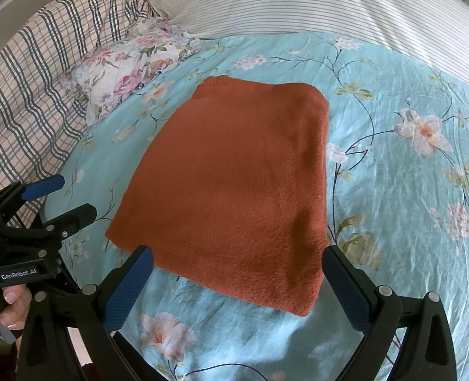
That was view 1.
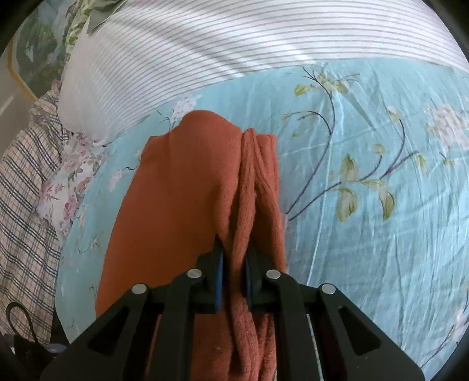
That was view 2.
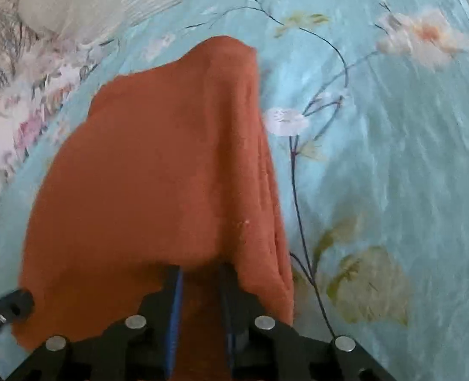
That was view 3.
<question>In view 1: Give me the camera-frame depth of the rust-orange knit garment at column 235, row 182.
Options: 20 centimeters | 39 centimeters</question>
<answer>20 centimeters</answer>
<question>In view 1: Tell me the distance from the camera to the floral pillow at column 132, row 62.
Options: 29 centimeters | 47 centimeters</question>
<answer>47 centimeters</answer>
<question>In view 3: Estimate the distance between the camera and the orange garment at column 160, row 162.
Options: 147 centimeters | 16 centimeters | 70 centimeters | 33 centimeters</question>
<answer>16 centimeters</answer>
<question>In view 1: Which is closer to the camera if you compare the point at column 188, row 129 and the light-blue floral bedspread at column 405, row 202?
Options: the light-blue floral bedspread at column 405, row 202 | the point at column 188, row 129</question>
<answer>the light-blue floral bedspread at column 405, row 202</answer>
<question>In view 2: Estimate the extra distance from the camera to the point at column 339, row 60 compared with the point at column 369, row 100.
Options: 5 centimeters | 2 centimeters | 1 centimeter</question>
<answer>5 centimeters</answer>
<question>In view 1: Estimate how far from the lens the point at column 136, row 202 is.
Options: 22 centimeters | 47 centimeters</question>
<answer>22 centimeters</answer>
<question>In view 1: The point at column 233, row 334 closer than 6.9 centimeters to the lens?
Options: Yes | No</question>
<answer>No</answer>
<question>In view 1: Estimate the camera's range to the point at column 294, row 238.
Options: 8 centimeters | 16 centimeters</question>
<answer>16 centimeters</answer>
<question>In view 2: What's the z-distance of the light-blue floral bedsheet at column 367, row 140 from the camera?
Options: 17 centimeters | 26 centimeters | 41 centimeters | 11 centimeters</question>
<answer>11 centimeters</answer>
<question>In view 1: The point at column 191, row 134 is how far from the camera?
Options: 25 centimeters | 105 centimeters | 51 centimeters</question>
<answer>25 centimeters</answer>
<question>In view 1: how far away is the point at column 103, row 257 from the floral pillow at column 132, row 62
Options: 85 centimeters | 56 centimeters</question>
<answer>56 centimeters</answer>
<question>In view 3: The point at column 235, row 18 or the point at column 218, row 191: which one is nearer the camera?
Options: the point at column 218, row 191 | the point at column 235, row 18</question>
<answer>the point at column 218, row 191</answer>
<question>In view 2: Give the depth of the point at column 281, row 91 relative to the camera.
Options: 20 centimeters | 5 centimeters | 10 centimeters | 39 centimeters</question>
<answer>20 centimeters</answer>
